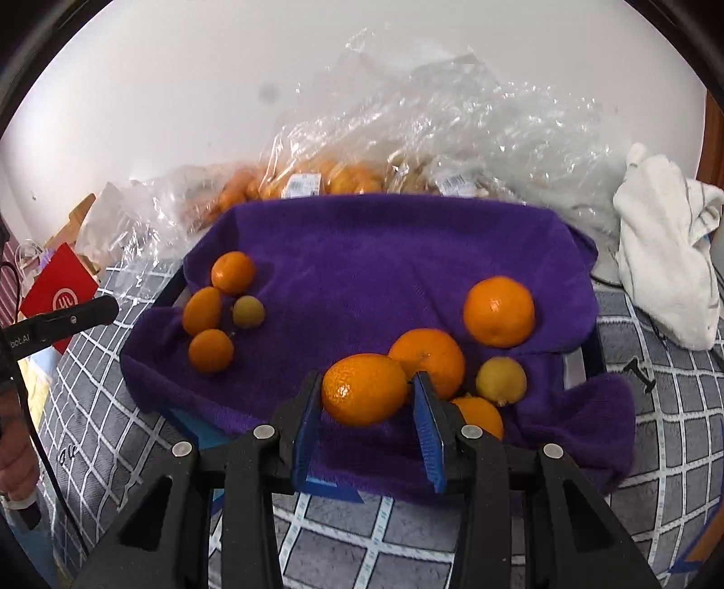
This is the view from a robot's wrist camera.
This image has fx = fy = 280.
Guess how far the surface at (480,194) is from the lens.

9.3 in.

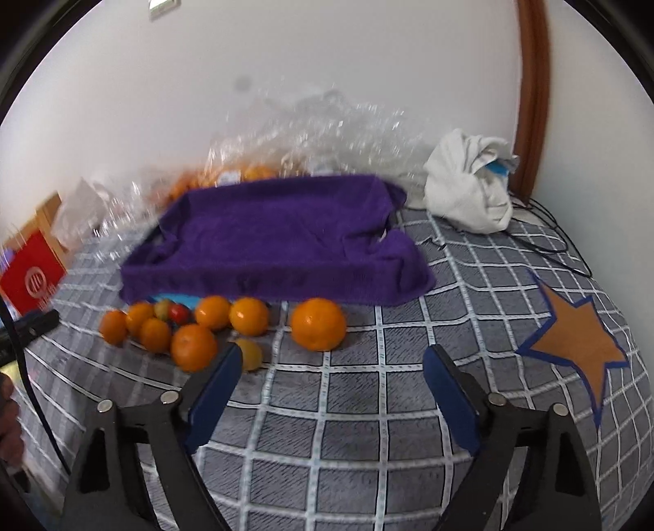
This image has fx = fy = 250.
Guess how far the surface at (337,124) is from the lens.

15.8 in.

